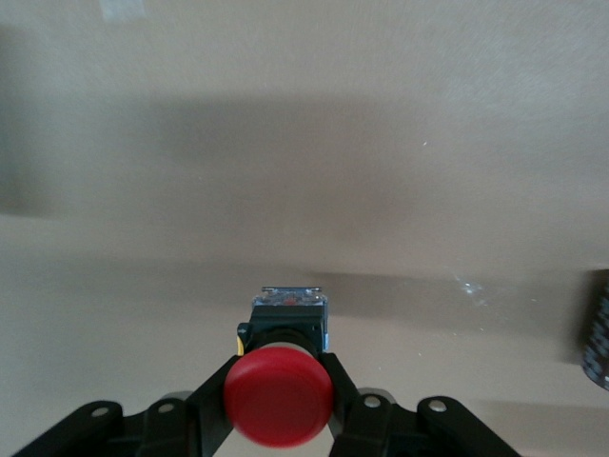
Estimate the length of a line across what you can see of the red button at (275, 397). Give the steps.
Physical span ~ 3.7 cm
Edges: (224, 397), (332, 397)
Apparent span = 332 - 224 = 108 px
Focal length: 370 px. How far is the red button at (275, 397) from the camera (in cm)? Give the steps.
Distance from the camera = focal length * physical span / apparent span = 370 * 3.7 / 108 = 12.7 cm
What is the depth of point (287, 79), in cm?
18.4
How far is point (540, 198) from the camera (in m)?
0.187
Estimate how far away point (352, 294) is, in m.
0.224
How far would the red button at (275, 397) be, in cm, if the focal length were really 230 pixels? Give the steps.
Distance from the camera = focal length * physical span / apparent span = 230 * 3.7 / 108 = 7.9 cm
